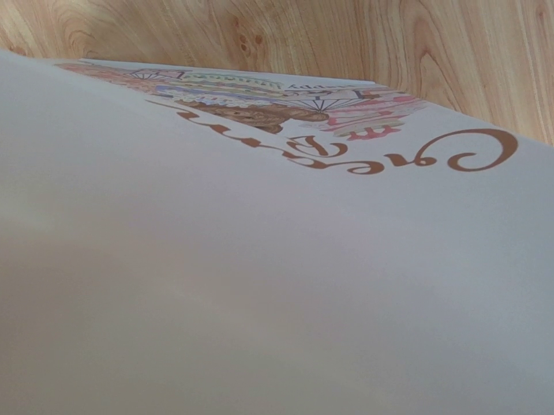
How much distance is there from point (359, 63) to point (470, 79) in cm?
7.3

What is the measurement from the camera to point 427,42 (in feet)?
0.807

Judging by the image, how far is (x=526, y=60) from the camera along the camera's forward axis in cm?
24.7

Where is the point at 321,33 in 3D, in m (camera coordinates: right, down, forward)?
(0.029, -0.115, 0.246)

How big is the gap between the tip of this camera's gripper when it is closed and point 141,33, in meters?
0.191

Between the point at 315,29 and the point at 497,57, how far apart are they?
0.388 ft

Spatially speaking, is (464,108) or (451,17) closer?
(451,17)

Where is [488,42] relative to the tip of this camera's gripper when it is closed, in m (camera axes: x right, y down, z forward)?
(0.145, -0.122, 0.095)

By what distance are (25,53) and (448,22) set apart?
0.294m

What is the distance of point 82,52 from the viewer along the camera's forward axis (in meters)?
0.257

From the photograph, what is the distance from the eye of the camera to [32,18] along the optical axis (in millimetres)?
251

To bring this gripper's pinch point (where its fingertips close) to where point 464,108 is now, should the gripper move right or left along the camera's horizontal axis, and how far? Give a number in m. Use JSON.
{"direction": "right", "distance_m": 0.138}

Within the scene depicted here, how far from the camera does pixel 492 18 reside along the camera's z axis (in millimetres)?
239

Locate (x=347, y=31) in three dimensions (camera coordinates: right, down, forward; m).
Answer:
(0.046, -0.115, 0.245)

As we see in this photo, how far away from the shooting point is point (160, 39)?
252 millimetres

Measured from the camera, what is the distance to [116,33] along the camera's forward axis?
252mm

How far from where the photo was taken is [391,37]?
0.246 m

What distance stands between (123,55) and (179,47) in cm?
4.2

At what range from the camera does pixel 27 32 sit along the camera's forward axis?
0.254 meters

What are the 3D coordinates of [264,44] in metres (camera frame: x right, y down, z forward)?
(-0.009, -0.110, 0.251)

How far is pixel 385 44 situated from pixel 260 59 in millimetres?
83

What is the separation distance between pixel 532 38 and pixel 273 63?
0.538 feet
